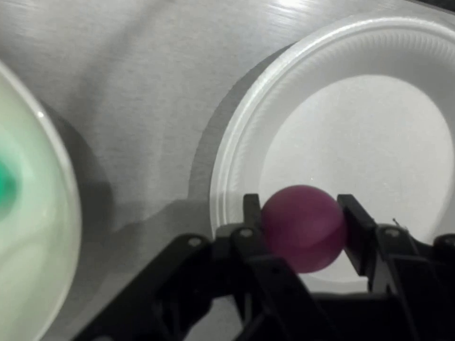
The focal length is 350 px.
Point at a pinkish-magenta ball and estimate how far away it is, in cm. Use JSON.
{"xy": [302, 229], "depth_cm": 14.0}
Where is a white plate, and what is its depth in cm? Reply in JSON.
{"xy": [368, 123], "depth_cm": 23.9}
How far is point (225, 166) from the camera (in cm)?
20.4
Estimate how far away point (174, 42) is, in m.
0.203
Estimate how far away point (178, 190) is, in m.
0.221
